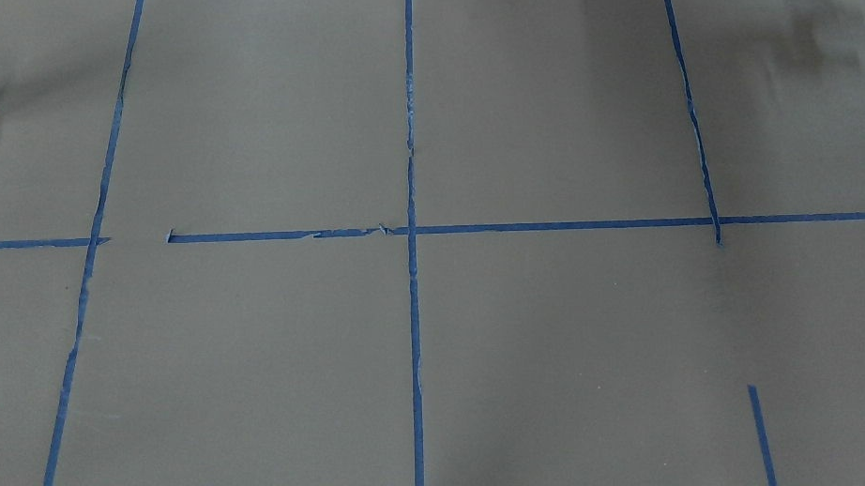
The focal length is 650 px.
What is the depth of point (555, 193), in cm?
86.3
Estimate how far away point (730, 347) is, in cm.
78.8
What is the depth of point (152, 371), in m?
0.753
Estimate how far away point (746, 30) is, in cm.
98.3
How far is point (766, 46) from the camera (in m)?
0.973
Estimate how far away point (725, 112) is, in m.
0.927
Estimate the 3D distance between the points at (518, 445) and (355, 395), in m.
0.195
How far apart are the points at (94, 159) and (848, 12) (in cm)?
112.6
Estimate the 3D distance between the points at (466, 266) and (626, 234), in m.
0.213
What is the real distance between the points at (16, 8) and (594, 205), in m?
0.873
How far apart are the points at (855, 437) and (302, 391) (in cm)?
64.4
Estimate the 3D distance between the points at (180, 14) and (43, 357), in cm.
49.2
